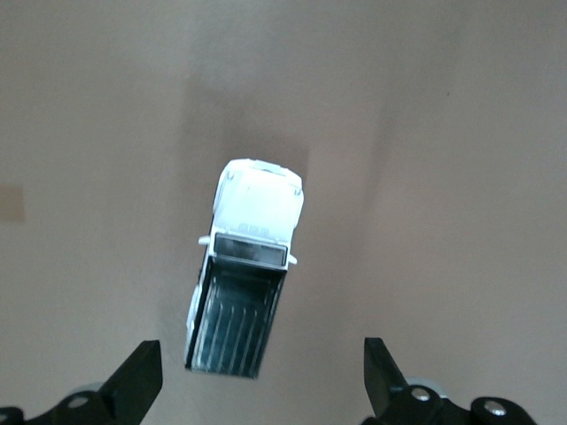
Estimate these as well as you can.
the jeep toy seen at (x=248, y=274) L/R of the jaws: left
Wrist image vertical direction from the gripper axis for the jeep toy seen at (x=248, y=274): up
